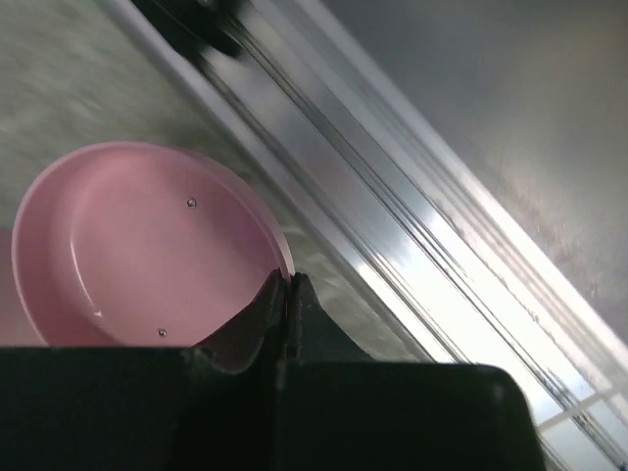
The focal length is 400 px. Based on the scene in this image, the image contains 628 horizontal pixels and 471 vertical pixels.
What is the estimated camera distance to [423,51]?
198 mm

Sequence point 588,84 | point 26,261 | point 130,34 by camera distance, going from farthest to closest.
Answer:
point 130,34 > point 588,84 > point 26,261

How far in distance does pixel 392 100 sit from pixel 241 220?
111 mm

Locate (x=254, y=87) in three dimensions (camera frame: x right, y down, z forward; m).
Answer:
(-0.033, -0.082, 0.219)

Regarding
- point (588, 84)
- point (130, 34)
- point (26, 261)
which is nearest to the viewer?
point (26, 261)

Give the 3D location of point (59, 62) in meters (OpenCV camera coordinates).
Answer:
(-0.156, -0.106, 0.241)

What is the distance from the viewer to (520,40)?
0.19m

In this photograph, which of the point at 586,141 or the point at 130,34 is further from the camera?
the point at 130,34

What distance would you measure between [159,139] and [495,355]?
0.761 ft

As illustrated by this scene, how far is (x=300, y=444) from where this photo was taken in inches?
1.15

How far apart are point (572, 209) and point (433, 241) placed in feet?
0.23

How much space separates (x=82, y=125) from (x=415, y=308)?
23.2 centimetres

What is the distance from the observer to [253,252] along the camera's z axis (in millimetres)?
150

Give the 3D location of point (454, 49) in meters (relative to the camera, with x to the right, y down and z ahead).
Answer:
(0.069, -0.091, 0.195)

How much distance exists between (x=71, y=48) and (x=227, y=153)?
11.7 cm

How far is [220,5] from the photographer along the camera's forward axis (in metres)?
0.21

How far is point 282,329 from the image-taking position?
0.313ft

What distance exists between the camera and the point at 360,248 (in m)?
0.23

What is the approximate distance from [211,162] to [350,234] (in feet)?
0.35

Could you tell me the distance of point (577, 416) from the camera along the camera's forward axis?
0.22 metres

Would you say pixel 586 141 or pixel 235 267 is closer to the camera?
pixel 235 267

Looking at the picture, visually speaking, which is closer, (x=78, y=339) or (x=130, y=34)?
(x=78, y=339)

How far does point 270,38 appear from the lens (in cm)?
21.2
